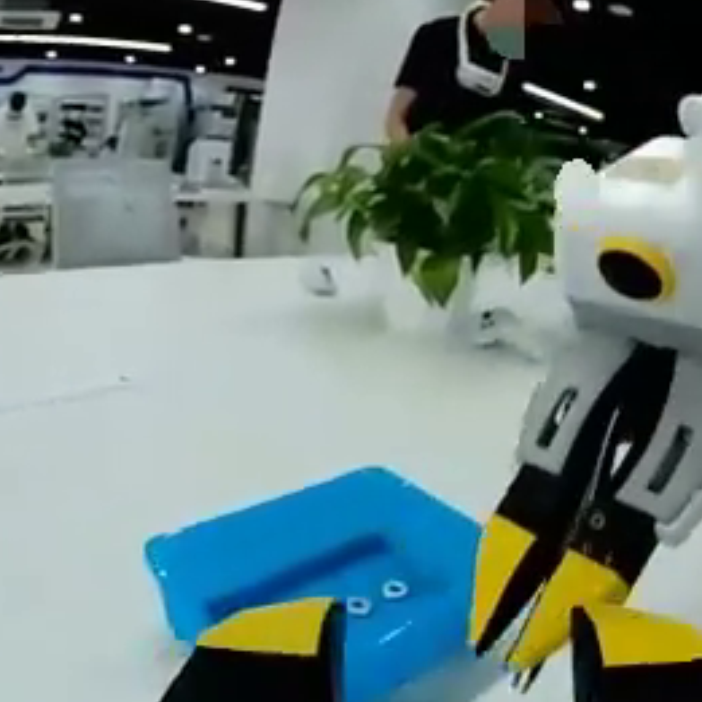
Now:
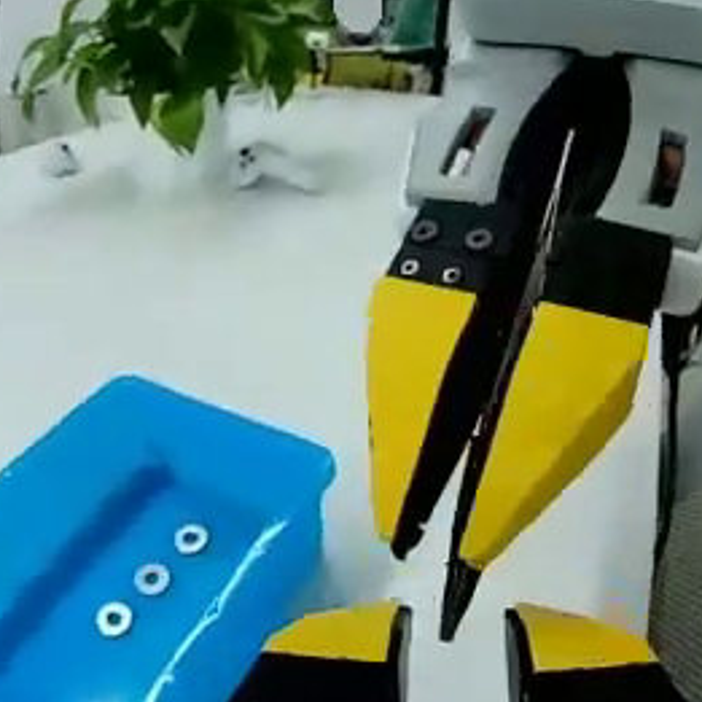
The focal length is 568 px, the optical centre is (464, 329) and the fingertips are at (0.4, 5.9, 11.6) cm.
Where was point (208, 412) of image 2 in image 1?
[439, 508]
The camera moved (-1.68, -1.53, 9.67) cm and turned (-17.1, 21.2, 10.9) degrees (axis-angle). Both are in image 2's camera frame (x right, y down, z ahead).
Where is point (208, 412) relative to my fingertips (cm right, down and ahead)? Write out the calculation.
In image 1: (439, 508)
Lens distortion: significant, but it mostly cancels in the depth
Without the rotation = (439, 508) rotated by (17.1, -21.2, -10.9) degrees = (242, 361)
Parallax in y = 361 - 412 = -51 px
Pixels from centre = 361 - 329 = 32 px
Depth = (focal length * move down - pixels from centre * move ahead) / parallax = (568 * (-1.53) - 32 * 9.67) / (-51) = (-869.04 - 309.44) / (-51) = -1178.48 / (-51) = 23.1 cm
Right of the camera: about -11.3 cm
Down from the camera: about 3.7 cm
Offset = (right, down, depth) - fingertips = (-11.3, 3.7, 23.1) - (0.4, 5.9, 11.6) = (-11.7, -2.2, 11.5) cm
Between the fingers? no
